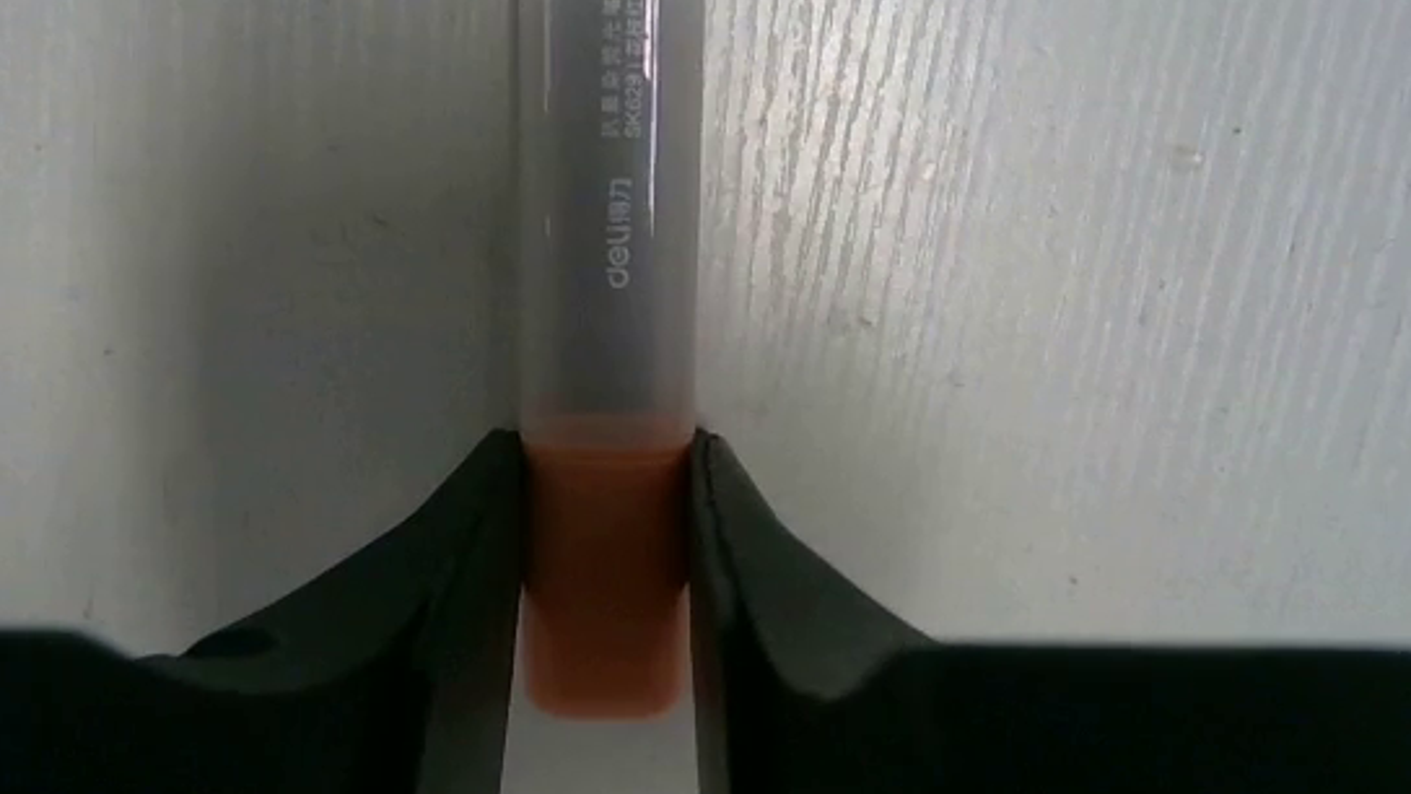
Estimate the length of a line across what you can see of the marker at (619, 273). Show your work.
Physical size ≈ 2.4 cm
Edges: (520, 273), (696, 273)
Size in pixels = 696 - 520 = 176 px
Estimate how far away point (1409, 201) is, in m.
0.14
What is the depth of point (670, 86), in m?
0.13
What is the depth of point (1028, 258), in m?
0.14
